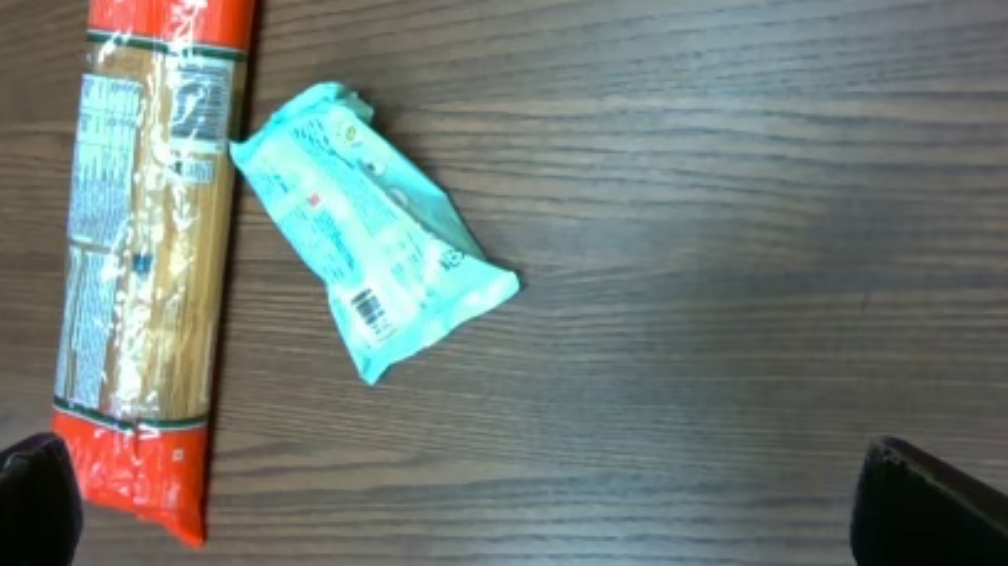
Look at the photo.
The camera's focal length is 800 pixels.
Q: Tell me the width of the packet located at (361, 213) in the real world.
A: 0.069 meters
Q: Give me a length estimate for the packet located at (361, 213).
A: 0.125 meters
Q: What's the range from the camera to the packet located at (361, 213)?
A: 0.354 meters
